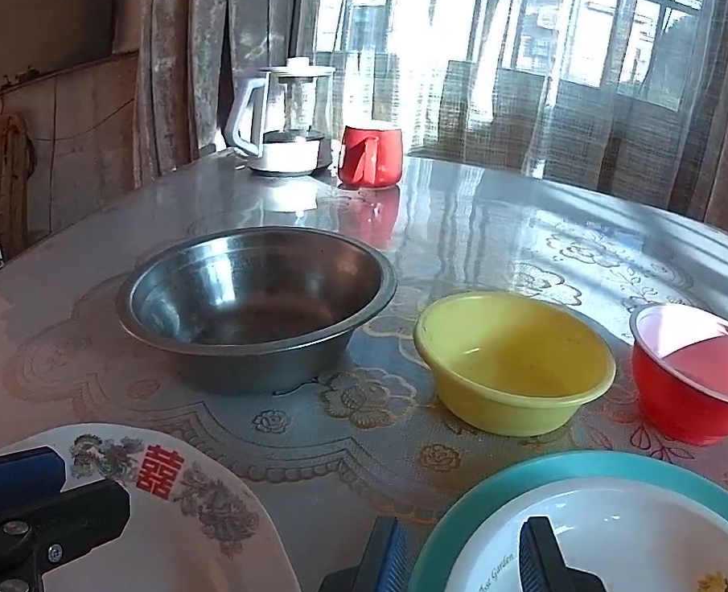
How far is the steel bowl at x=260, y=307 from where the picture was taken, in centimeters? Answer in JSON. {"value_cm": 36.2}
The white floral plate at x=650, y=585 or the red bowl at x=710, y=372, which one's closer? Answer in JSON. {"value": "white floral plate"}
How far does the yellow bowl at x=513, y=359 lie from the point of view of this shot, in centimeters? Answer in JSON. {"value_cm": 31.2}
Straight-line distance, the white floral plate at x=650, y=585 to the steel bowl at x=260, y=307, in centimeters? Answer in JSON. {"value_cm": 30.5}
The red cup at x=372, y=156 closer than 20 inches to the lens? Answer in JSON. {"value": false}
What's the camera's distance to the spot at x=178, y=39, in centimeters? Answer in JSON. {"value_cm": 111.1}
